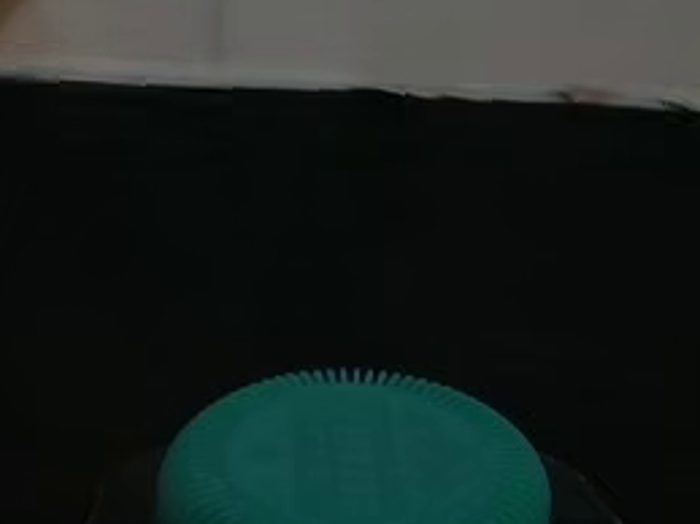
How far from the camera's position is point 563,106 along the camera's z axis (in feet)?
2.864

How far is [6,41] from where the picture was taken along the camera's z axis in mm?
872

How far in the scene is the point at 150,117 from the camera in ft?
2.720

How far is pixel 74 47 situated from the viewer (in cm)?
87.3

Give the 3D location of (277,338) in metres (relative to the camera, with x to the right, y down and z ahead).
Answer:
(-0.047, 0.050, 0.709)

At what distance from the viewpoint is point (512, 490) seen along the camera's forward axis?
6.9 cm

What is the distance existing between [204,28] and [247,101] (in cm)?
9.0

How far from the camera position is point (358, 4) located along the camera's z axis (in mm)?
914

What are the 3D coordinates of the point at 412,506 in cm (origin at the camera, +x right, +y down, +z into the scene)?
(0.4, 1.5, 6.7)

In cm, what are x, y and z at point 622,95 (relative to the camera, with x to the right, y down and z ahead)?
(21.6, -13.2, 89.2)

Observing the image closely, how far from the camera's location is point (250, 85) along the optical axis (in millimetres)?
858

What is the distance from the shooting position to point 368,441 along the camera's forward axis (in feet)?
0.237

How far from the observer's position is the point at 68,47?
0.872 meters

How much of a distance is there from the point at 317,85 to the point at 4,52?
0.847 ft
